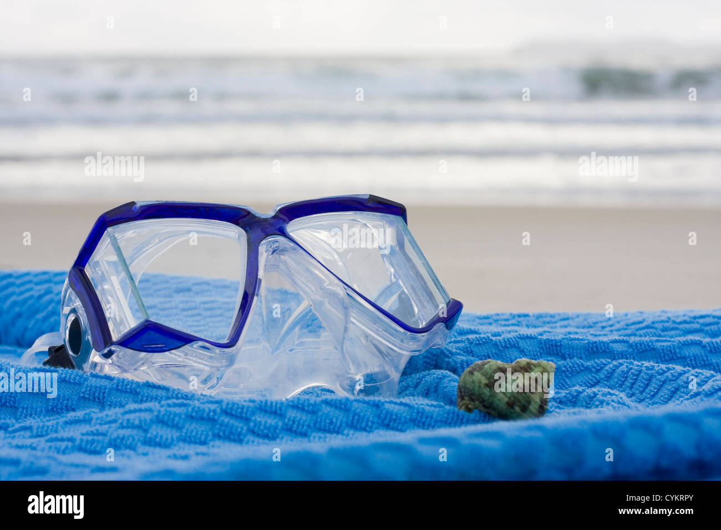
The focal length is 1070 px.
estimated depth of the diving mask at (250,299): 17.3 inches.
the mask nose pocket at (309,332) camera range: 17.9 inches.
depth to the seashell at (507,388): 15.9 inches.
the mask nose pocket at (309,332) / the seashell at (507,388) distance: 3.7 inches.
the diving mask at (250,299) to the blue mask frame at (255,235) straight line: 1.1 inches.
